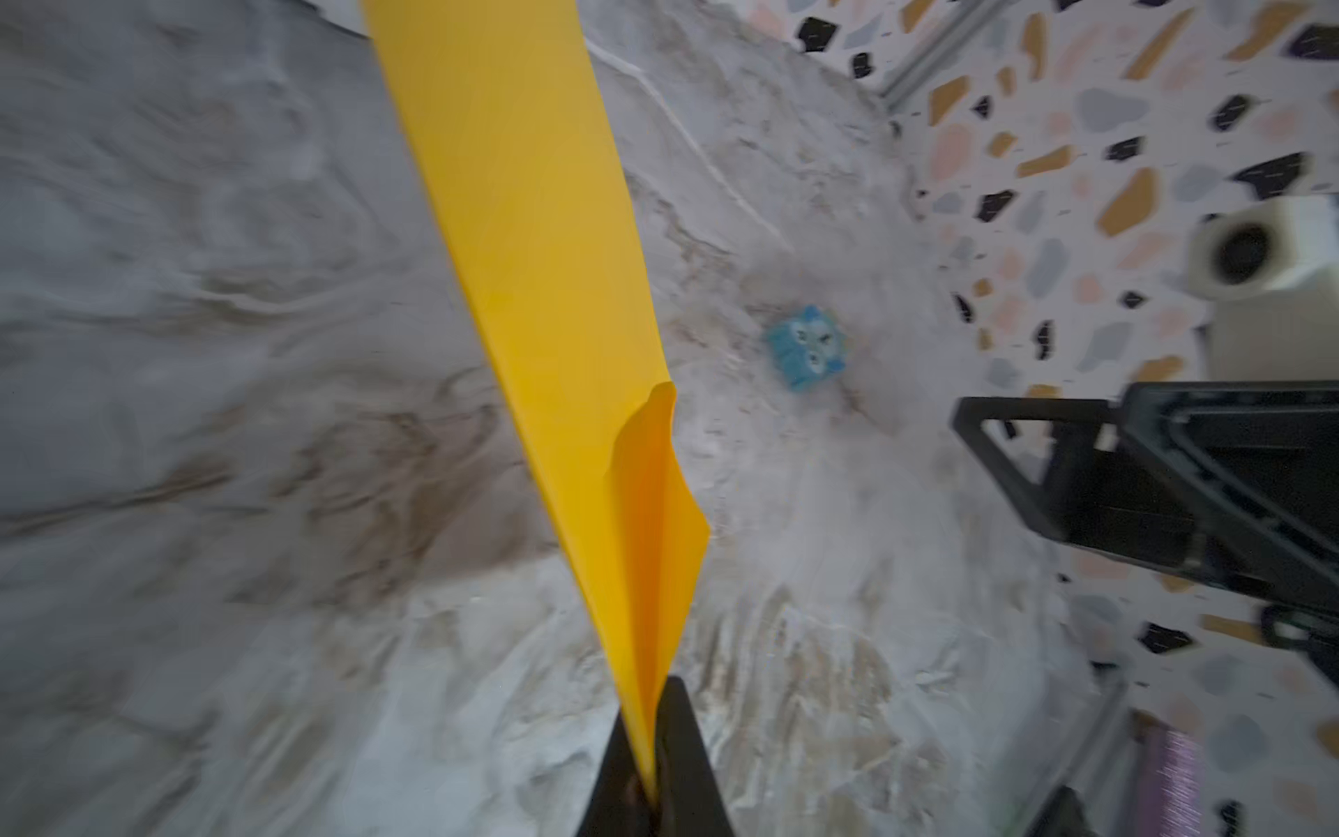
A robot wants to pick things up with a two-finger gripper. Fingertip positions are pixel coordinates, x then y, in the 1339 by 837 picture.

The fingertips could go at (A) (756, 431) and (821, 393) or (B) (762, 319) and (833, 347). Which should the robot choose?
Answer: B

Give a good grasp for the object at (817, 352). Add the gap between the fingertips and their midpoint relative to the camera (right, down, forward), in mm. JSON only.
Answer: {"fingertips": [[783, 304], [823, 393]], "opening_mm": 73, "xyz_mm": [113, -67, 372]}

